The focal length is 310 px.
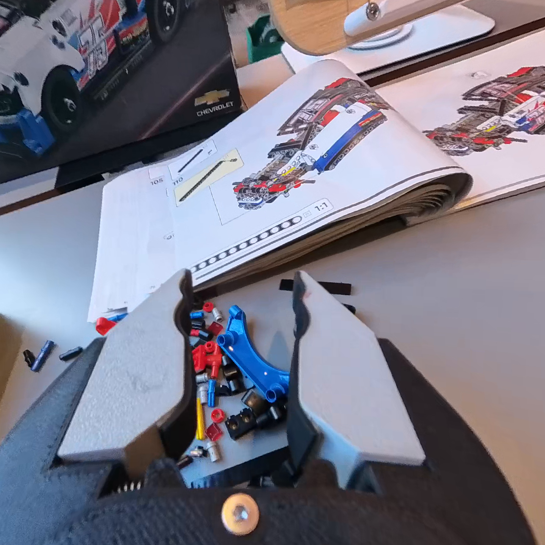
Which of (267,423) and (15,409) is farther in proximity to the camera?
(15,409)

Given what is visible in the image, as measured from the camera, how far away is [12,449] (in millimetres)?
54

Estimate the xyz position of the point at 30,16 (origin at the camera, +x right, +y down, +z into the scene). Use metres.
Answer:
(-0.231, -0.240, 0.294)

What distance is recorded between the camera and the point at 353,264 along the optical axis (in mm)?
226

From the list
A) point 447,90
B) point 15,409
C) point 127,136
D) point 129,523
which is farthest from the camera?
point 127,136

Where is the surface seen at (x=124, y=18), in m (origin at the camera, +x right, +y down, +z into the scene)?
(-0.147, -0.245, 0.312)

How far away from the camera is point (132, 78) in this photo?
34.8cm

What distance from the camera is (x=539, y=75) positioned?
12.90 inches

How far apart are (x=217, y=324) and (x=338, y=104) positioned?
0.20m

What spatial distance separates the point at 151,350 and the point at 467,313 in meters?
0.18

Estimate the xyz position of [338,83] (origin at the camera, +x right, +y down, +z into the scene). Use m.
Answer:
(0.054, -0.158, 0.285)

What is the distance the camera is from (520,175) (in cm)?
24.7

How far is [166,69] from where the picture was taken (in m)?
0.35

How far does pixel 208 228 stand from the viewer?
0.812 feet

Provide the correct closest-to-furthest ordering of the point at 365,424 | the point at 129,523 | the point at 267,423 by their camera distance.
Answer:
the point at 129,523 < the point at 365,424 < the point at 267,423

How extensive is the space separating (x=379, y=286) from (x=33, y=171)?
45.0 cm

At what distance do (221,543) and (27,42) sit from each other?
17.45 inches

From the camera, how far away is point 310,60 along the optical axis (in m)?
0.44

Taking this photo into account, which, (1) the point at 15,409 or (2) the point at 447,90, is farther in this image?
(2) the point at 447,90

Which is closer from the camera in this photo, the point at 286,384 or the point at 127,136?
the point at 286,384

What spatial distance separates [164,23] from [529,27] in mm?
395

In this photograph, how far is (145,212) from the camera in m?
0.29

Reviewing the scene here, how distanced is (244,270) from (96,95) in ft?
0.98
